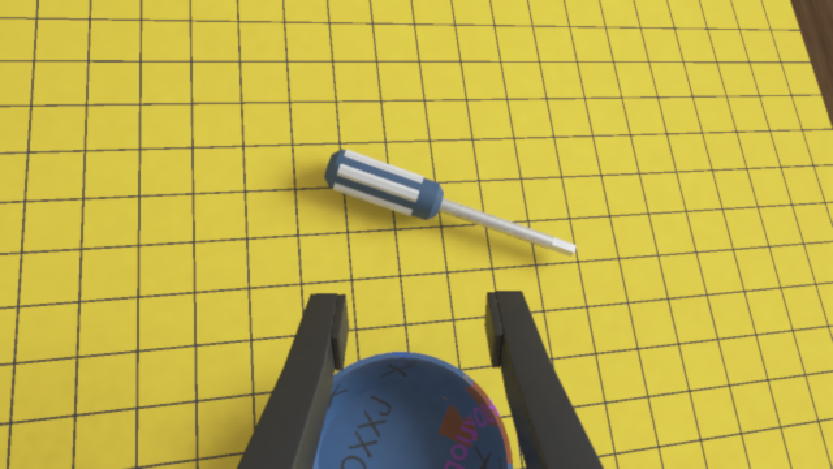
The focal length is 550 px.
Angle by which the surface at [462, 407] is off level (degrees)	57°
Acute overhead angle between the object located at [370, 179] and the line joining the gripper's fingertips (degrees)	17°
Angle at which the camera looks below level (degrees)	71°
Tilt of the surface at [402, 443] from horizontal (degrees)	0°
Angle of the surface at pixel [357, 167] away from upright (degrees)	83°
